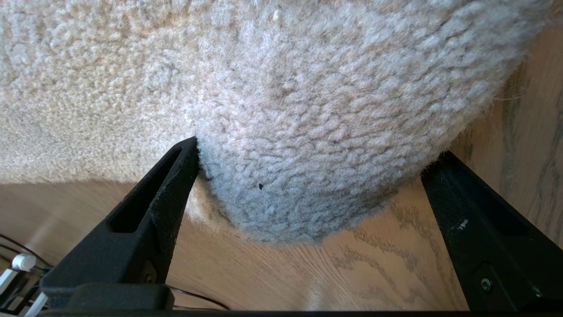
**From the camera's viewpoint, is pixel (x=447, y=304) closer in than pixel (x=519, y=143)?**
No

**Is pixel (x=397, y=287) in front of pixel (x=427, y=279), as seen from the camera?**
No

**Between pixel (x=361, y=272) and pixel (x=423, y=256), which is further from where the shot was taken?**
pixel (x=361, y=272)

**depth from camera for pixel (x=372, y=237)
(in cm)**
22.1

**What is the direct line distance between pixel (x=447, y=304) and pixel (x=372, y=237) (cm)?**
15.2

